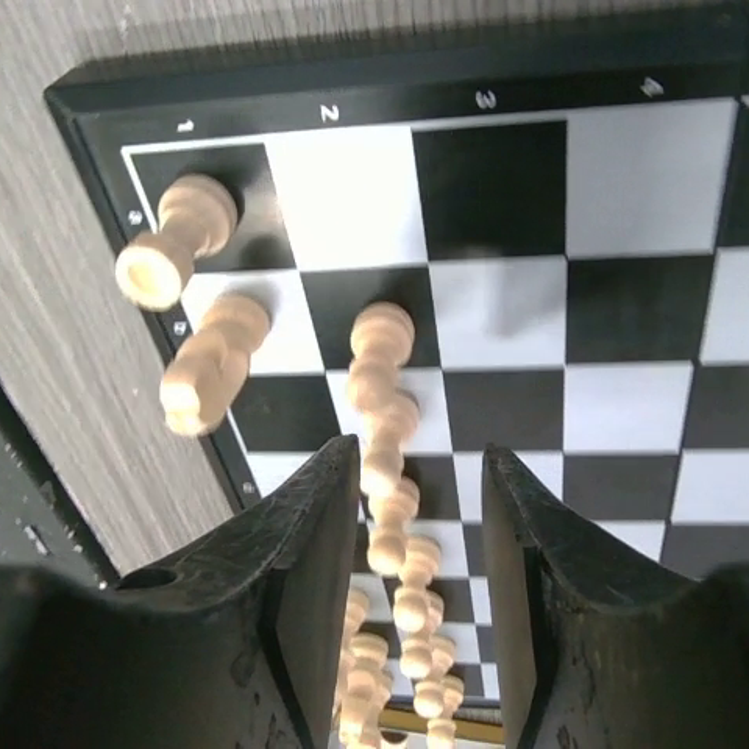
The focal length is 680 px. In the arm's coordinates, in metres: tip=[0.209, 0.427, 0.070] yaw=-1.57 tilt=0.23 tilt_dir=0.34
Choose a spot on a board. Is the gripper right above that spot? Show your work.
Board: pixel (621, 222)
Where the gripper would land: (428, 361)
Gap right in the image: about 0.042 m
Gap up in the image: about 0.043 m
Image right, in the arm's axes = (cos(yaw), sin(yaw)) = (cos(-1.57), sin(-1.57)) = (0.001, -1.000)
Image up, in the arm's axes = (-sin(yaw), cos(yaw)) = (1.000, 0.001)
Move = gap right * image right + gap up * image up = 0.042 * (0.001, -1.000) + 0.043 * (1.000, 0.001) = (0.043, -0.042) m
Goal = tip + move = (0.209, 0.427) + (0.043, -0.042) = (0.252, 0.385) m
Length of the move = sqrt(0.043^2 + (-0.042)^2) = 0.060 m
Lined up (within 0.02 m)? 0.060 >= 0.02, so no
